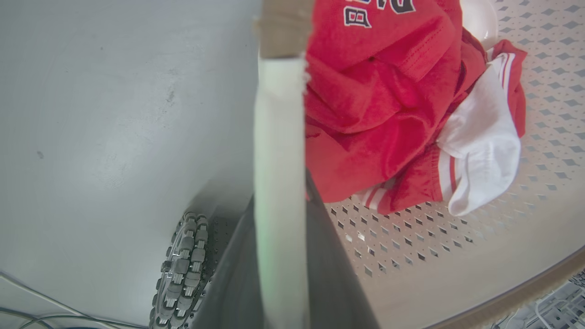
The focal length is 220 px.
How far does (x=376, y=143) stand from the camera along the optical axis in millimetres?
191

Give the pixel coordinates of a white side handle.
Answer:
(279, 137)

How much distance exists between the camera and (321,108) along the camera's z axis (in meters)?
0.175

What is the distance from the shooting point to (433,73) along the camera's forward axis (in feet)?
0.581
